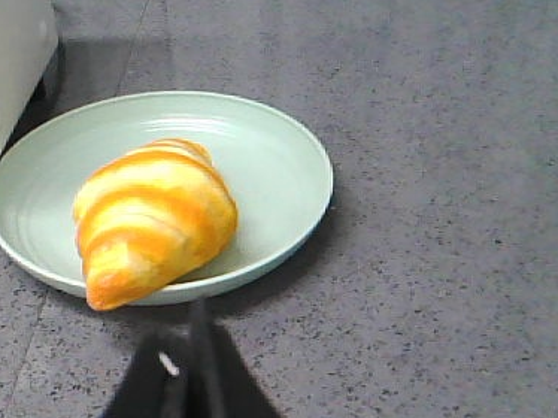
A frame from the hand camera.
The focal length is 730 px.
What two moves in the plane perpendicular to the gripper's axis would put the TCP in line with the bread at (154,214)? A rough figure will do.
1 cm left, 6 cm down.

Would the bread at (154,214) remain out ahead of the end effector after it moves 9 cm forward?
Yes.

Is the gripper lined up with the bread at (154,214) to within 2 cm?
No.

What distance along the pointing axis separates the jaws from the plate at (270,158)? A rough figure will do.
33 cm.

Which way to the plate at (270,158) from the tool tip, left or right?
Right.

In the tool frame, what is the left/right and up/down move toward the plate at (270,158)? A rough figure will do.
6 cm right, 7 cm down.

